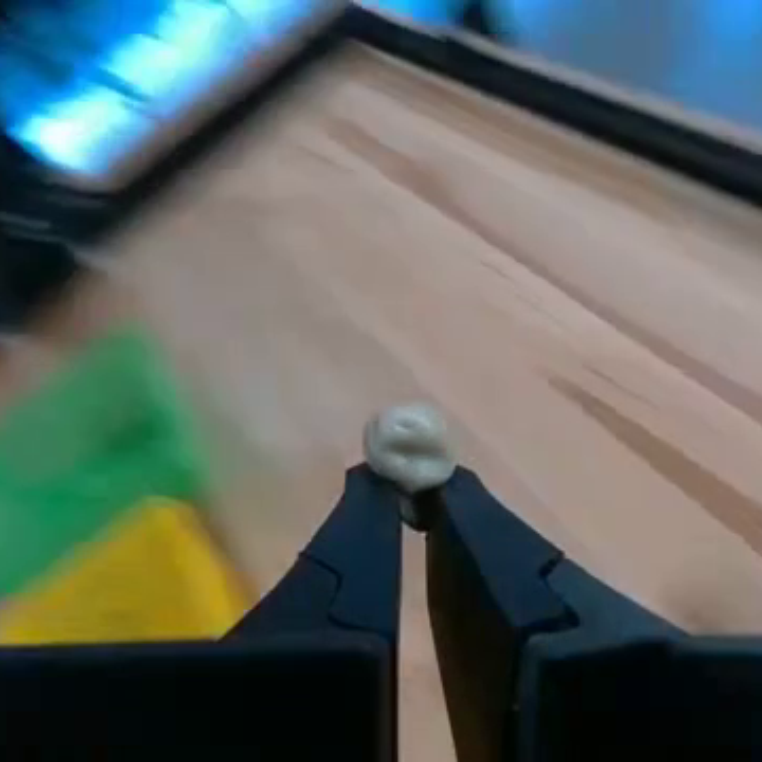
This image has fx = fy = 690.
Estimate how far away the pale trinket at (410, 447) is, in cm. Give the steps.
Physical size ≈ 1.3 cm
Endpoints: (366, 461), (447, 436)
Size in the image = √((447 − 366)² + (461 − 436)²) = 85 px
Distance = focal length × physical size ÷ size in the image = 690 × 1.3 ÷ 85 = 10.6 cm
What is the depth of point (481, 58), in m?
0.513
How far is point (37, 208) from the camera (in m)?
0.586
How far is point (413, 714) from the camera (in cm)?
28.2
